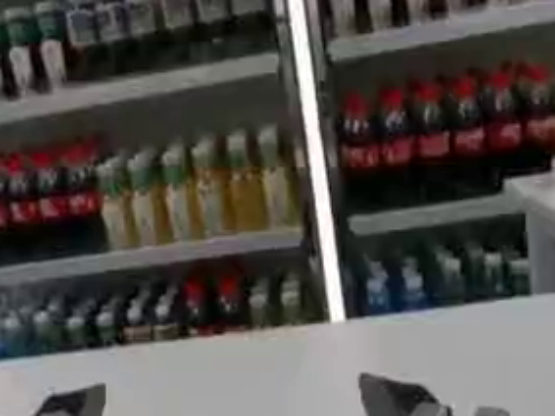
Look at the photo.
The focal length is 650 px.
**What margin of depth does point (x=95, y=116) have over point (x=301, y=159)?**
40 centimetres

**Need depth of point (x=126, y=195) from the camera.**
141 centimetres

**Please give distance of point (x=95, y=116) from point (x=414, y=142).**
81 centimetres

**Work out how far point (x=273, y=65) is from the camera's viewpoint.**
137 centimetres

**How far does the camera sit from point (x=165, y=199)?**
141 centimetres

